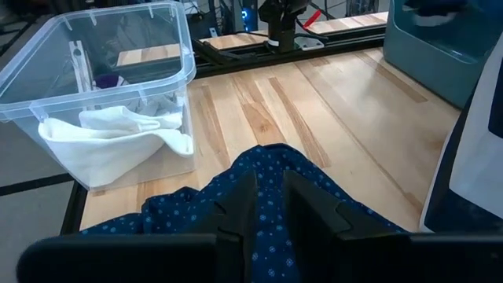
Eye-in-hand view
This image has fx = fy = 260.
Right now, the dotted shirt @ x=269, y=170 is 7.4 inches from the gripper tips.
